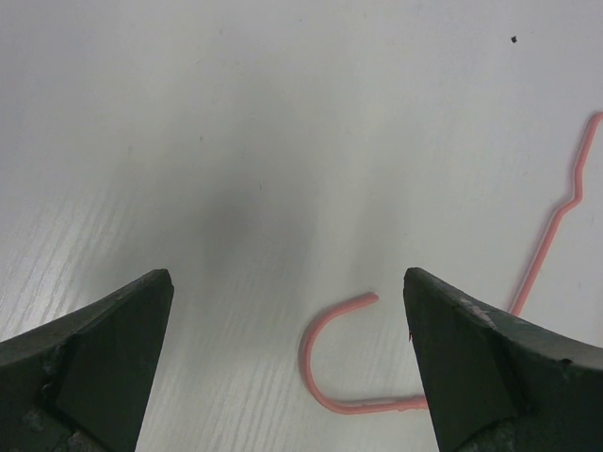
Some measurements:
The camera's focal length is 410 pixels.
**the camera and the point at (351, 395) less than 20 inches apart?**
yes

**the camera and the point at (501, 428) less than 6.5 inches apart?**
yes

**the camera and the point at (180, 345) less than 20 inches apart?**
yes

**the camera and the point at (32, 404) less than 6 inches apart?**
yes

